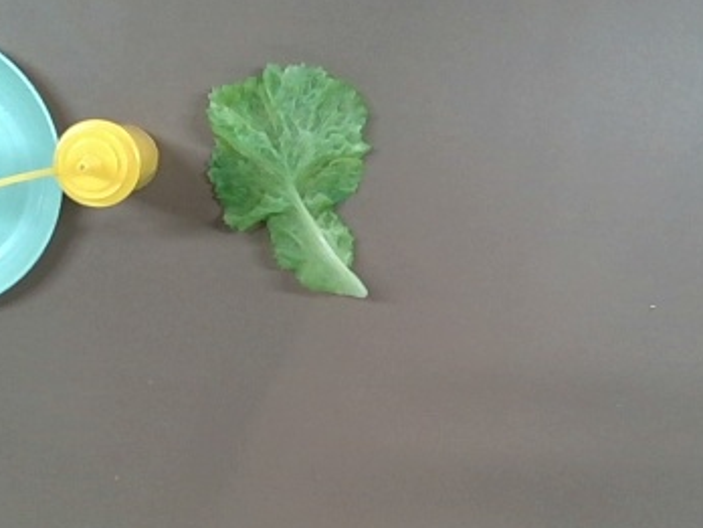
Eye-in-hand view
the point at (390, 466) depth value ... 606 millimetres.
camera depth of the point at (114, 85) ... 548 millimetres.
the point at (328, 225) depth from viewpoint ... 564 millimetres.
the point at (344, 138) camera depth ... 553 millimetres.
